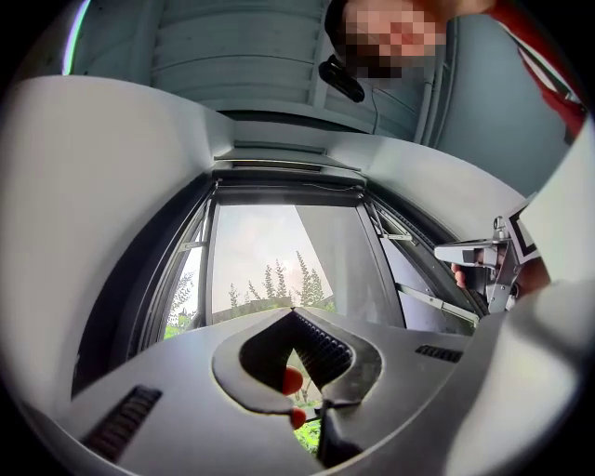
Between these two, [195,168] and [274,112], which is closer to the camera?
[195,168]

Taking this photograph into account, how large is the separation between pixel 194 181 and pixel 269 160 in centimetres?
32.6

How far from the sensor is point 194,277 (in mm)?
346

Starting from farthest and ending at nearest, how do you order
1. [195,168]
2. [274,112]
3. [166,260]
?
[274,112], [195,168], [166,260]

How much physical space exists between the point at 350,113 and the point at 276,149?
0.83 m

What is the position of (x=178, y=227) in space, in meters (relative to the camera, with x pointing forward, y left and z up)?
(0.235, 0.239, 0.019)

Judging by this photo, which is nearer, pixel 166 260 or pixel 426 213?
pixel 166 260

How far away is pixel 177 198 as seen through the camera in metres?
0.27

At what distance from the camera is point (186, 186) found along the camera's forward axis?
31.9cm

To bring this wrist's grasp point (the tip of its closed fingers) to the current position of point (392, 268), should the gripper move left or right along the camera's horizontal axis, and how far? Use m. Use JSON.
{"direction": "right", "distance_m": 0.381}

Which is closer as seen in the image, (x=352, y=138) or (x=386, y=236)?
(x=386, y=236)

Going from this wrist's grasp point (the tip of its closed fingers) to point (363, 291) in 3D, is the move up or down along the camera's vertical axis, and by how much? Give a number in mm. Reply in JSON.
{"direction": "down", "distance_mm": 161}

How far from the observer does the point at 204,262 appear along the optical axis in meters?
0.38

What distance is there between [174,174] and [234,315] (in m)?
0.41

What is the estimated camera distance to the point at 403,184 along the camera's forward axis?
0.48 meters

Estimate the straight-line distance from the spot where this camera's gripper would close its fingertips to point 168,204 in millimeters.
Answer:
334

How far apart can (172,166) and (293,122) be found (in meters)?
1.20

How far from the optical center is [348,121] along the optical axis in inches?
42.77

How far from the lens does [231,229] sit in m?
0.49

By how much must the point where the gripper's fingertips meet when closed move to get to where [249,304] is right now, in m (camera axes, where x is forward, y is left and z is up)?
(0.282, 0.151, -0.152)

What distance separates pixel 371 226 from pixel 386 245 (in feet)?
0.35

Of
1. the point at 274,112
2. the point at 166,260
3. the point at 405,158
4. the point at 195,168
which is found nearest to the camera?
the point at 166,260

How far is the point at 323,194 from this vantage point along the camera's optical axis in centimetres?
59.6

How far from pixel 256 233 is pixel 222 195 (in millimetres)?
205

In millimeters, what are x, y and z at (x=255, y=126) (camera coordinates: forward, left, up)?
(917, 326, 858)

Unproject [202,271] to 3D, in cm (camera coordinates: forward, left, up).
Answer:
(36.9, 28.2, -10.2)

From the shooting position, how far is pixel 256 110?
0.91 metres
